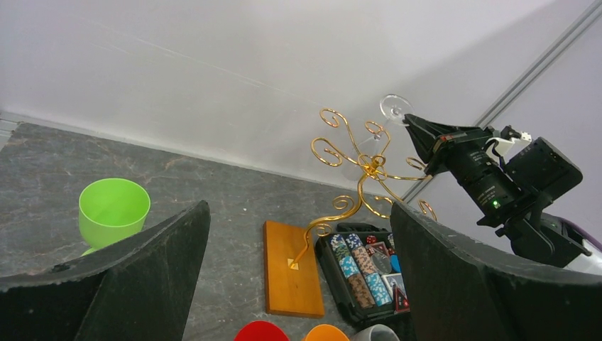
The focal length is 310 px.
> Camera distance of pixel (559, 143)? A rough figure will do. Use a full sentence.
The distance between the camera and pixel (559, 143) comes out to 79cm.
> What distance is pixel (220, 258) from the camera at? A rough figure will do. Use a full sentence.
The estimated depth of pixel (220, 258) from the camera is 61cm.
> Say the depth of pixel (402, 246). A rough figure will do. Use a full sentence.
Pixel (402, 246) has a depth from the camera of 13cm.
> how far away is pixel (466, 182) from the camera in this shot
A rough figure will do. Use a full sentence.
The distance from the camera to pixel (466, 182) is 45cm.
